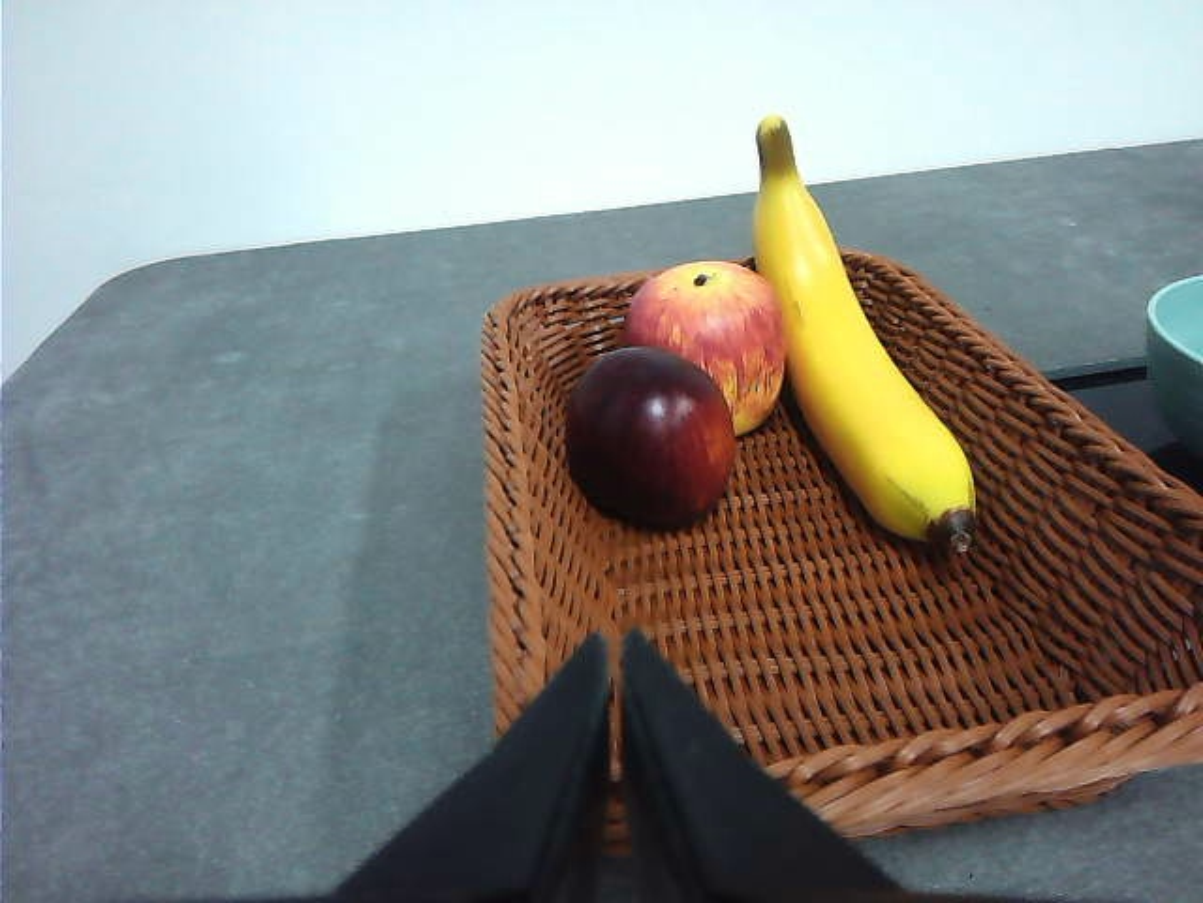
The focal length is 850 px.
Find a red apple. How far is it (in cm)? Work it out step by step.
Pixel: (709, 335)
Edge pixels: (655, 274), (781, 382)
Apparent size = √((781 - 655)² + (382 - 274)²) = 166 px
Physical size ≈ 7.0 cm
Depth = focal length · physical size / apparent size = 850 · 7.0 / 166 = 35.8 cm
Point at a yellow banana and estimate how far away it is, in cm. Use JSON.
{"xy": [846, 367], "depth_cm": 33.4}
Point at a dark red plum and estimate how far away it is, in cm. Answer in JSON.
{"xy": [651, 435], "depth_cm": 29.7}
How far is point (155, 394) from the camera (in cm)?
47.5
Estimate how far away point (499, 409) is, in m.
0.30
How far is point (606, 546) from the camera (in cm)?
31.9
